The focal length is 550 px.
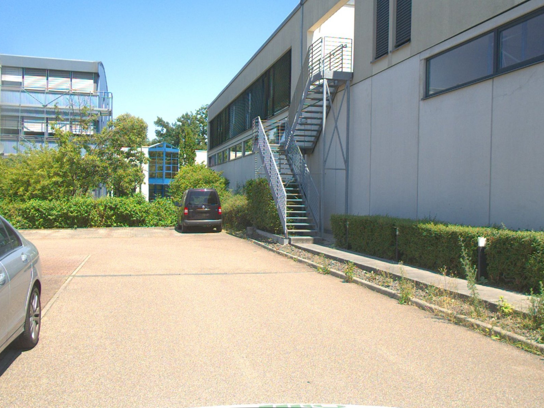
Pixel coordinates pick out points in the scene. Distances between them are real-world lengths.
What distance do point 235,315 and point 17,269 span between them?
318cm

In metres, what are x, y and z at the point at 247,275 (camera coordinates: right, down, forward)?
(-0.52, 1.41, 11.31)

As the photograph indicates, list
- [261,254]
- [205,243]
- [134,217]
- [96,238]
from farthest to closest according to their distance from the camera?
[134,217] > [96,238] > [205,243] > [261,254]

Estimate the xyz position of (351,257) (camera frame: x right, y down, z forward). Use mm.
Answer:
(1837, 1174, 12741)

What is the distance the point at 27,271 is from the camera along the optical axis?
209 inches

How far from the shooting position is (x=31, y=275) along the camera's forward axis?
5526mm

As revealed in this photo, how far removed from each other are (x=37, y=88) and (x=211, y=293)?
3247 cm

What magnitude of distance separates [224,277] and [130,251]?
694 centimetres

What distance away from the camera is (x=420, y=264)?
36.8 feet

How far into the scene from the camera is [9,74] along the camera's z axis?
36046mm

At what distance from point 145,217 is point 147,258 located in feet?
41.0

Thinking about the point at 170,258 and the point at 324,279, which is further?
the point at 170,258

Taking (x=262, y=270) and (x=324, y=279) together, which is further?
(x=262, y=270)

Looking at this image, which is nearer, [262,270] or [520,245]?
[520,245]

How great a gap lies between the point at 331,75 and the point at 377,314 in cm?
1139

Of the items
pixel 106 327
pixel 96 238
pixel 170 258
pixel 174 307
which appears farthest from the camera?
pixel 96 238

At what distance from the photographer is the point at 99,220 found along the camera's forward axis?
87.7 ft

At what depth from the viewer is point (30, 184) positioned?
26.8m

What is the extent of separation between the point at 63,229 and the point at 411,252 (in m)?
19.2

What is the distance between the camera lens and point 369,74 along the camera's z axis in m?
16.7

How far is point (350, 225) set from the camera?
14.8 metres

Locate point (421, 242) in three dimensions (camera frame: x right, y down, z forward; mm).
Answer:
(3049, 750, 11234)

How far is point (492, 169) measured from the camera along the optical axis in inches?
431
